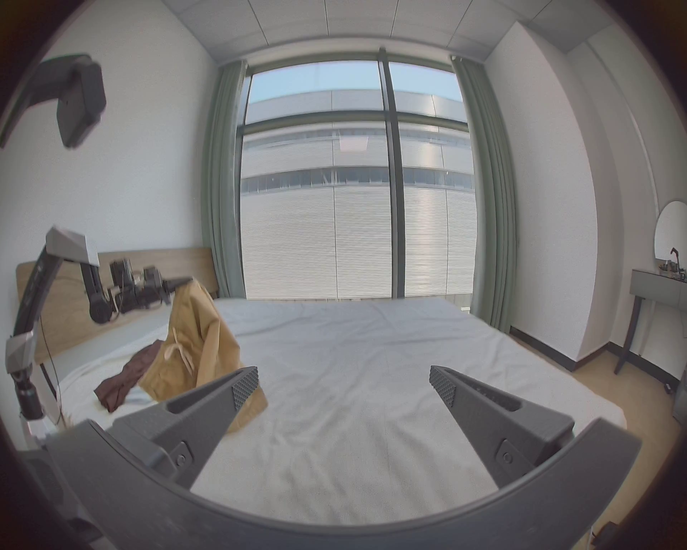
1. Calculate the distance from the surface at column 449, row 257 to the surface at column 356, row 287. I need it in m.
0.85
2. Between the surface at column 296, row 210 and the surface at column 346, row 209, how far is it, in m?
0.44
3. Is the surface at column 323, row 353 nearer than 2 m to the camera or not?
Yes
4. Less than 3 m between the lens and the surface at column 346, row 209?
Yes
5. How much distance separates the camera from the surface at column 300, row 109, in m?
1.40
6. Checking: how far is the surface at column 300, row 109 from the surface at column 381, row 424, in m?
2.28
